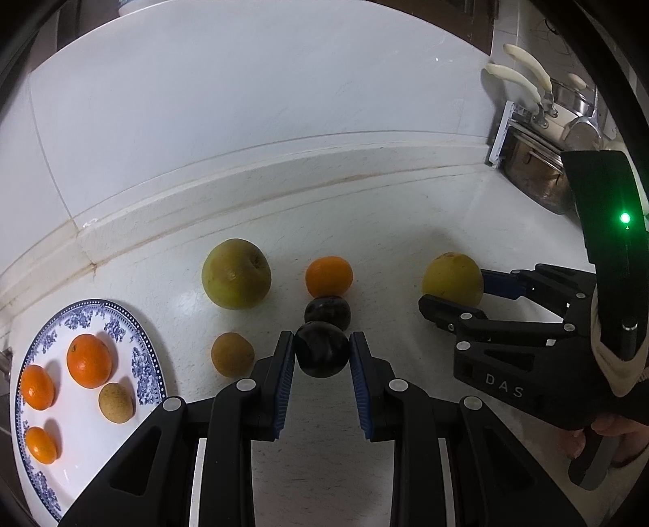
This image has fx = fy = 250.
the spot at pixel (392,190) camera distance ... 0.30m.
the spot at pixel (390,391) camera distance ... 0.07m.
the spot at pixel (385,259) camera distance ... 0.22m.
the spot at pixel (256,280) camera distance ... 0.16m.
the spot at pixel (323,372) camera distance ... 0.11m.
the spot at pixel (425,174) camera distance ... 0.34m.
